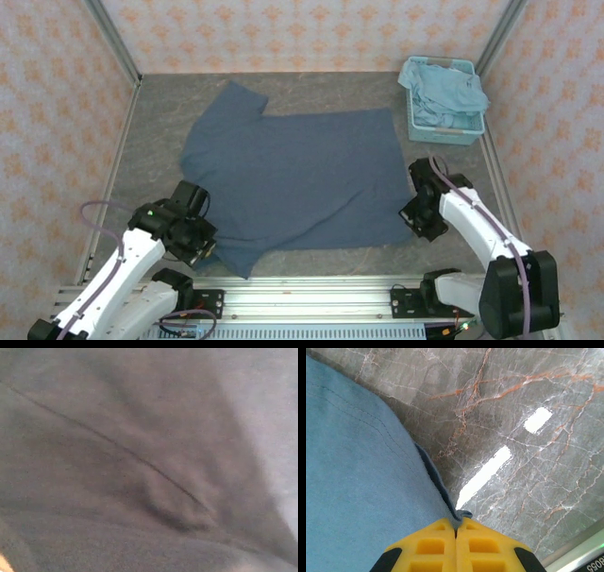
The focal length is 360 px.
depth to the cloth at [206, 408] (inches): 5.7
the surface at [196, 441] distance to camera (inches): 5.9
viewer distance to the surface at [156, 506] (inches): 6.1
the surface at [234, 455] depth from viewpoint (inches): 6.2
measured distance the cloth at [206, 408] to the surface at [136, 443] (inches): 1.3
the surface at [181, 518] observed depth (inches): 6.4
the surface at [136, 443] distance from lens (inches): 5.7
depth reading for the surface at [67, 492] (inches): 5.5
